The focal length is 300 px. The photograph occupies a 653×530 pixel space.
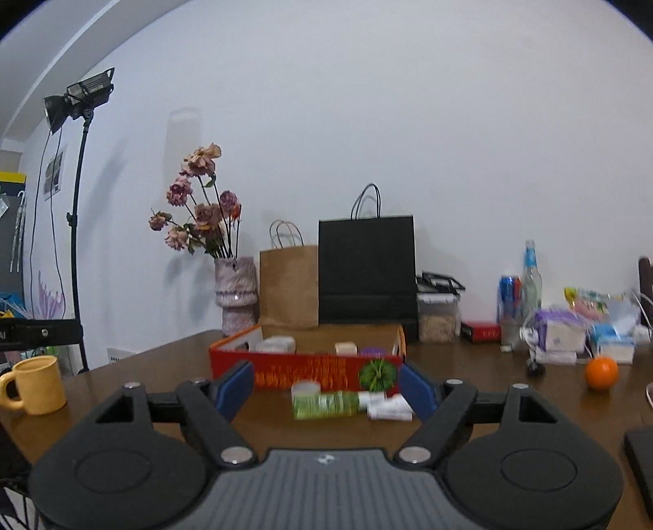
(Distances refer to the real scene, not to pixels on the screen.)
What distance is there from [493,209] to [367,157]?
1.306 feet

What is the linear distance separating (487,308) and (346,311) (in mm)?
407

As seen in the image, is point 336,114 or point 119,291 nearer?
point 336,114

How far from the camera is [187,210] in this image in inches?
39.81

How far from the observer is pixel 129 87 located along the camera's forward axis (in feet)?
3.614

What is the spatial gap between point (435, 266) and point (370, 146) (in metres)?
0.403

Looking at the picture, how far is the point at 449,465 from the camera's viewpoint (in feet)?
0.165

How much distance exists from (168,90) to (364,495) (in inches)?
61.65

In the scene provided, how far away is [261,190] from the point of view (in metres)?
0.935

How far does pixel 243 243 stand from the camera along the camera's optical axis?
38.27 inches

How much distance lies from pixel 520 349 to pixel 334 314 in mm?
476

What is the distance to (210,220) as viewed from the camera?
2.545ft

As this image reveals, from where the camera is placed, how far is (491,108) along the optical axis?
70.4cm

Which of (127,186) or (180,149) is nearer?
(180,149)

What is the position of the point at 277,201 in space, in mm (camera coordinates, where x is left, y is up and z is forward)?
(158, 294, 924)

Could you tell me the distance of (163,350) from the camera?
712 millimetres

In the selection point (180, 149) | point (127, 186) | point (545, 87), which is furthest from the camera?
point (127, 186)

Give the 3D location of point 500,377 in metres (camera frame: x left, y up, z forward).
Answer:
(-0.307, -0.149, 0.465)

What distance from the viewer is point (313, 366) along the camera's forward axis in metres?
0.456

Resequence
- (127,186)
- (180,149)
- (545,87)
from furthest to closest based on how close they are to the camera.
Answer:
(127,186)
(180,149)
(545,87)

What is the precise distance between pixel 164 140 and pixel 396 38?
1.006 meters

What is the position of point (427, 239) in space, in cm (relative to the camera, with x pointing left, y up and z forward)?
(-28.0, 15.3, 81.4)

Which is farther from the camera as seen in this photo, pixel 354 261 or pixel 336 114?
pixel 336 114
